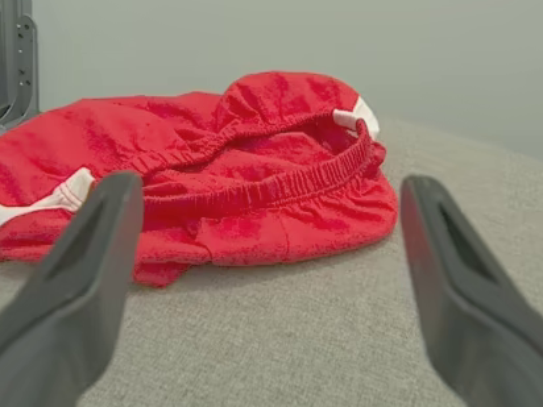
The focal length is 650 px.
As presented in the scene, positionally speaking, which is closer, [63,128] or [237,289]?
[237,289]

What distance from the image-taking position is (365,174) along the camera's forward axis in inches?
15.92

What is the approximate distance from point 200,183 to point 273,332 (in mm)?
101

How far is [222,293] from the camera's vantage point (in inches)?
12.70

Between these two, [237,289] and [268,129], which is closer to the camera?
[237,289]

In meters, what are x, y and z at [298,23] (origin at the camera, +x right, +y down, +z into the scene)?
(0.036, -0.242, 0.848)

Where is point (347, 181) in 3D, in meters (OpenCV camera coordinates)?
(0.045, -0.014, 0.381)

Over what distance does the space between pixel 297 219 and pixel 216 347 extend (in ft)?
0.305

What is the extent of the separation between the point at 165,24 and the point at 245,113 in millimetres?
552

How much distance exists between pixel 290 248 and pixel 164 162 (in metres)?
0.105

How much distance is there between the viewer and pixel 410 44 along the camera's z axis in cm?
81.0

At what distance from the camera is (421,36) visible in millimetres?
801

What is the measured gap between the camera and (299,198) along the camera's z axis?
363mm

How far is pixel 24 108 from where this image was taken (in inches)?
42.14

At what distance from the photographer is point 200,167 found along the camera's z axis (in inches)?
15.73

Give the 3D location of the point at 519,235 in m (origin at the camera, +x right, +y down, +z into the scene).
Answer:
(0.150, 0.019, 0.396)

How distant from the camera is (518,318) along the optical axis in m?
0.079

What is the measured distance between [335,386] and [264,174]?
0.150m

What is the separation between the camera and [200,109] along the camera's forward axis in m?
0.435

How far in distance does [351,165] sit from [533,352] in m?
0.310
